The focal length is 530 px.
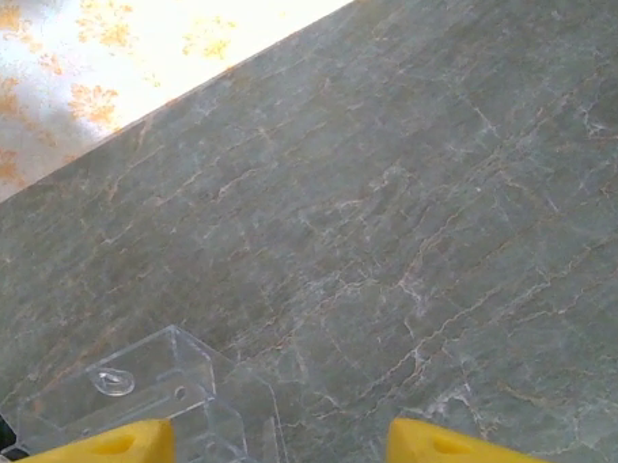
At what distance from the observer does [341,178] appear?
0.385m

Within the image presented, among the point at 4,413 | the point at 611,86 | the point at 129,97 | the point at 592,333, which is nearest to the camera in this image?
the point at 592,333

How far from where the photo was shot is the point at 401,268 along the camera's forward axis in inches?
12.76

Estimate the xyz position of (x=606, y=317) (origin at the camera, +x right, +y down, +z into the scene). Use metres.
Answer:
(0.143, 0.041, 0.261)

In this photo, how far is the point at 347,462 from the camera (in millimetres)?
276

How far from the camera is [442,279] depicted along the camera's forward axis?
1.013 feet

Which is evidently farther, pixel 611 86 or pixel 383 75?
pixel 383 75

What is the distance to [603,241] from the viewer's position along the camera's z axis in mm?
281

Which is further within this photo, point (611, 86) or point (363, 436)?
point (611, 86)

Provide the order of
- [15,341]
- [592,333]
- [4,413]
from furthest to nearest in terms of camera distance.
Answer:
[15,341]
[4,413]
[592,333]

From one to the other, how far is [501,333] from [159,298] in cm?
24.6

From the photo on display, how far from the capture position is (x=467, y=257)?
1.015 feet

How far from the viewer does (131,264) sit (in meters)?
0.436

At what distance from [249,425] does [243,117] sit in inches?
10.71

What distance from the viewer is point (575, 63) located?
13.77 inches

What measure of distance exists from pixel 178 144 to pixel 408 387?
32.1cm

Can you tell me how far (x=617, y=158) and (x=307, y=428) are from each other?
0.228 m

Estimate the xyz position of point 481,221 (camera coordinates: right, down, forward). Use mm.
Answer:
(101, -5, 317)

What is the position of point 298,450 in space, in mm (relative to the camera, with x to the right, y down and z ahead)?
(-6, 121, 291)

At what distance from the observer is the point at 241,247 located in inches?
15.39

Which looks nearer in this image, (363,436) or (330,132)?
(363,436)

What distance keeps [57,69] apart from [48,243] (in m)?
0.169

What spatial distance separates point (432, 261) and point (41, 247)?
0.387 meters
